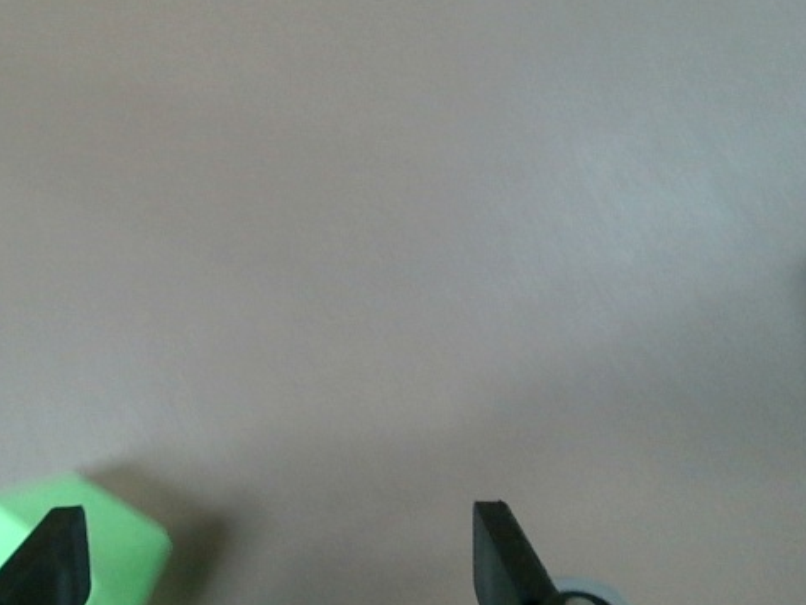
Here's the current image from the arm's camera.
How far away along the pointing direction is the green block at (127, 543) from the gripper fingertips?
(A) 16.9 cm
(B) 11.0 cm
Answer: B
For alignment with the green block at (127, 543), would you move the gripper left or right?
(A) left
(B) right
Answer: A
